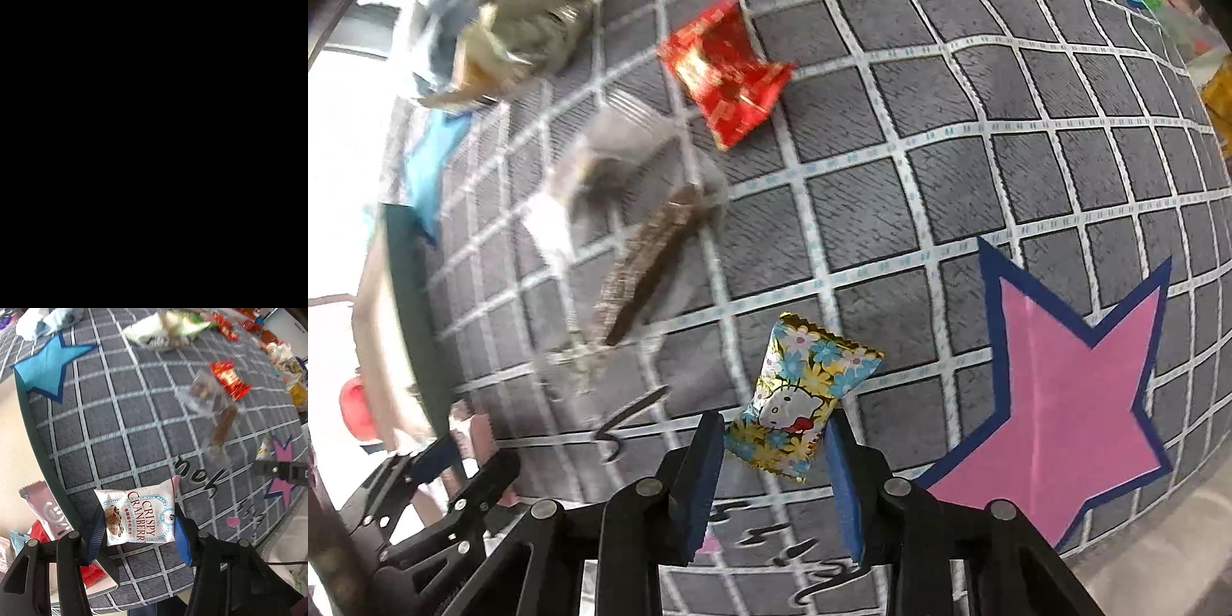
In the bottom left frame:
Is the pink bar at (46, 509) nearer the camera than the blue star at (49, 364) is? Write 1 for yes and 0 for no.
1
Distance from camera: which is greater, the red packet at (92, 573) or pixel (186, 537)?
the red packet at (92, 573)
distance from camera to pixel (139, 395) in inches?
6.0 inches
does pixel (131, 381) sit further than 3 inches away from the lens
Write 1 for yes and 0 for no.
1
